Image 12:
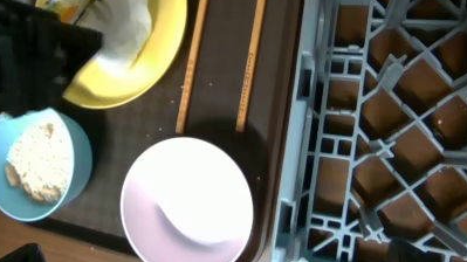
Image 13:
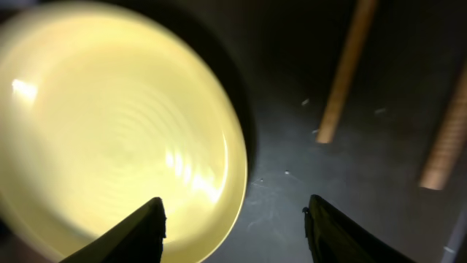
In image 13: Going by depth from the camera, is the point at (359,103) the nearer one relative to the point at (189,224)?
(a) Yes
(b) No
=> a
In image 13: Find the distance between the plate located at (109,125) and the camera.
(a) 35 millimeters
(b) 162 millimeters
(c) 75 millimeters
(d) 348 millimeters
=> b
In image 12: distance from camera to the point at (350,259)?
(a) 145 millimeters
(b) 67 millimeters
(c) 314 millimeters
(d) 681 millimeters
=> c
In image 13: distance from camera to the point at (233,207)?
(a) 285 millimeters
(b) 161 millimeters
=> b
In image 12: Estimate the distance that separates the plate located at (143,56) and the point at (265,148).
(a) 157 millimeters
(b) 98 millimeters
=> a
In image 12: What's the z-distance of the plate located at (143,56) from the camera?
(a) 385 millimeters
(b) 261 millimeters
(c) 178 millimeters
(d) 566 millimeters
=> a
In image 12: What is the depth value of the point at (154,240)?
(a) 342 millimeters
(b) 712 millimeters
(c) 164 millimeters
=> a
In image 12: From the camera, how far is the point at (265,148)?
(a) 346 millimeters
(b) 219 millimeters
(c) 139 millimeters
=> a
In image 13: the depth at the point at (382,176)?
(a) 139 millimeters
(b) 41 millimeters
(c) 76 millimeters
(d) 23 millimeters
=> a
